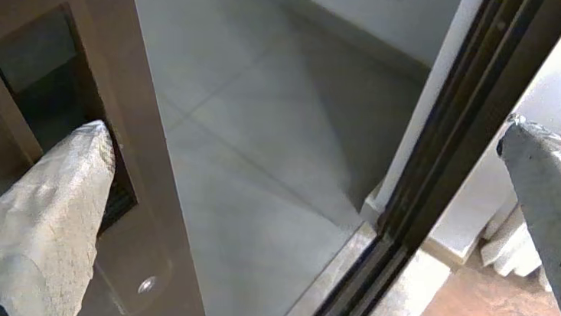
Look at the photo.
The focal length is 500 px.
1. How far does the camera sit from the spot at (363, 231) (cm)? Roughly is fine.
133 centimeters.
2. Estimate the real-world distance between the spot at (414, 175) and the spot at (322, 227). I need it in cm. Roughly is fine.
It's about 36 centimeters.
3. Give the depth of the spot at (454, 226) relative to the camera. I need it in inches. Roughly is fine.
I'd estimate 46 inches.
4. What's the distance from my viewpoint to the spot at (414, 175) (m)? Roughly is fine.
Somewhere near 1.03 meters.
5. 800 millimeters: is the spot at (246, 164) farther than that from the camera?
Yes
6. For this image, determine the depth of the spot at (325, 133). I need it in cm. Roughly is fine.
I'd say 146 centimeters.
